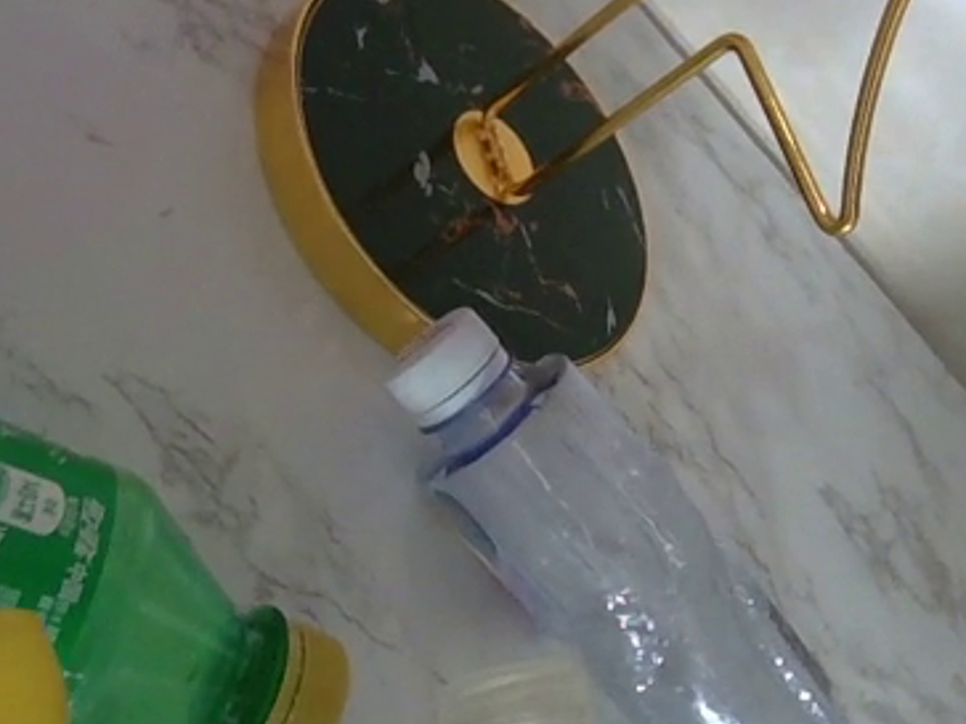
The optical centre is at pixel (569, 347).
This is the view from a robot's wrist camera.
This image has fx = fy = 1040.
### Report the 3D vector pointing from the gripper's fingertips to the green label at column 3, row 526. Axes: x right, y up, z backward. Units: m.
(-0.085, 0.003, -0.058)

